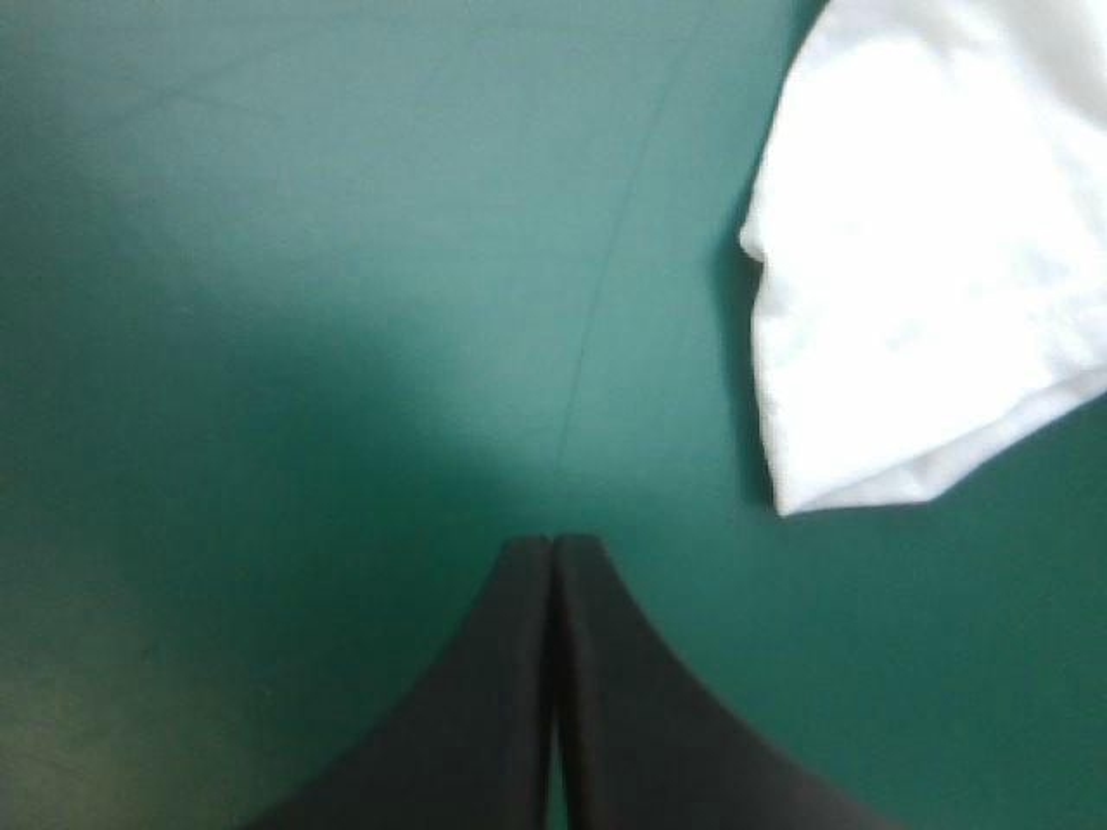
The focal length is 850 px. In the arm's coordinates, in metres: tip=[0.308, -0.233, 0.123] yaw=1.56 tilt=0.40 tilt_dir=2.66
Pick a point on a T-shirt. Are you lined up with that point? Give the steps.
T-shirt: at (934, 260)
Spot straight below the gripper: (508, 532)
Offset right in the picture ≈ 0.088 m
Offset up in the picture ≈ 0.052 m
Picture right, in the arm's axes = (cos(yaw), sin(yaw)) = (cos(1.56), sin(1.56)) = (0.011, 1.000)
Picture up, in the arm's axes = (-sin(yaw), cos(yaw)) = (-1.000, 0.011)
Move = offset right × picture right + offset up × picture up = 0.088 × (0.011, 1.000) + 0.052 × (-1.000, 0.011) = (-0.051, 0.089) m
New position = tip + move = (0.308, -0.233) + (-0.051, 0.089) = (0.257, -0.144) m
Distance to move = √((-0.051)² + 0.089²) = 0.103 m
Lined up (within 0.02 m)? 0.103 ≥ 0.02, so no
